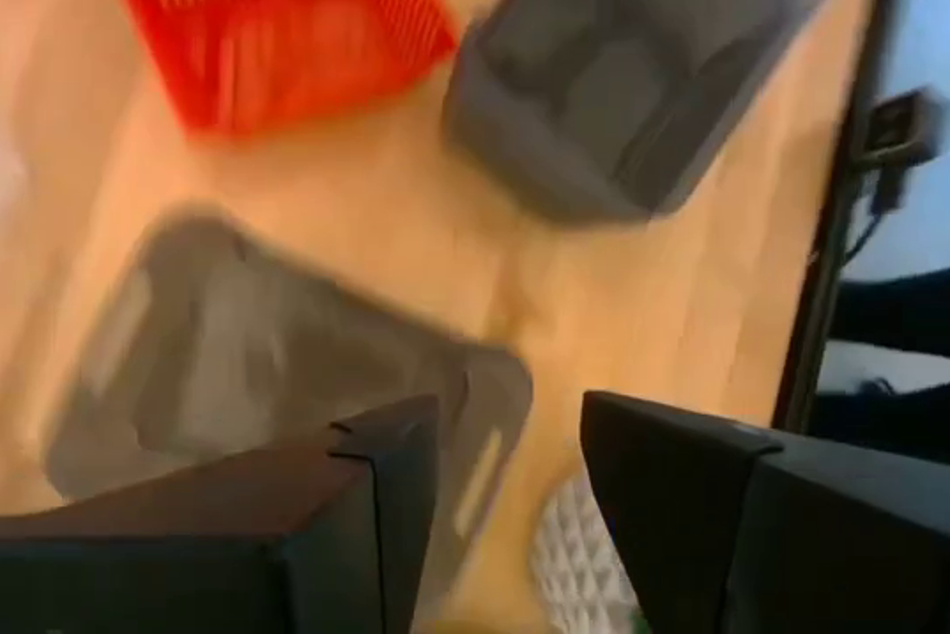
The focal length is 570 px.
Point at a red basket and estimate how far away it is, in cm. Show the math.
Location: (275, 61)
Edge pixels: (158, 66), (432, 66)
Apparent size = 432 − 158 = 274 px
Physical size ≈ 14.6 cm
Distance from the camera = focal length × physical size / apparent size = 570 × 14.6 / 274 = 30.4 cm
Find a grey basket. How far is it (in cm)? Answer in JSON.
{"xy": [604, 85], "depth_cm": 35.1}
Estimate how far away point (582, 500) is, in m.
0.326
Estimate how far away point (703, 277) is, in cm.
42.9
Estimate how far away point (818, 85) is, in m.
0.460
